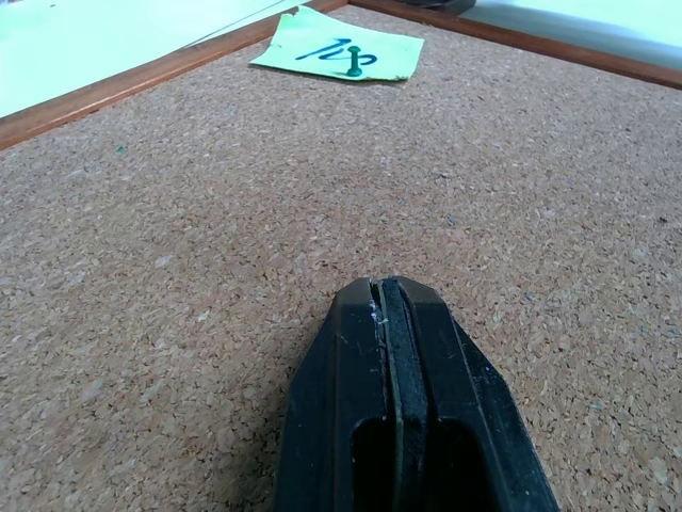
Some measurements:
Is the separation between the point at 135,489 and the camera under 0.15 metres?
yes
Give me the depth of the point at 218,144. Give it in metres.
0.162 metres
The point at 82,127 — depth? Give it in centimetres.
16.8 centimetres
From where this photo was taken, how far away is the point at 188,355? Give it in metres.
0.100 metres
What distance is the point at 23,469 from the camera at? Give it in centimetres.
8.2 centimetres
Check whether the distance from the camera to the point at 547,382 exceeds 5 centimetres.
yes
